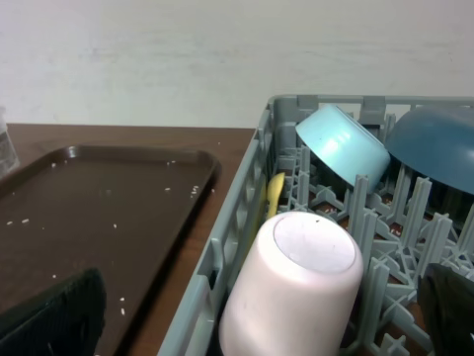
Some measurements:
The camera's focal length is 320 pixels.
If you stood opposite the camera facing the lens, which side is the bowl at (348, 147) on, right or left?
left
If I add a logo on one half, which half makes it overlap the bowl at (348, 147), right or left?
right
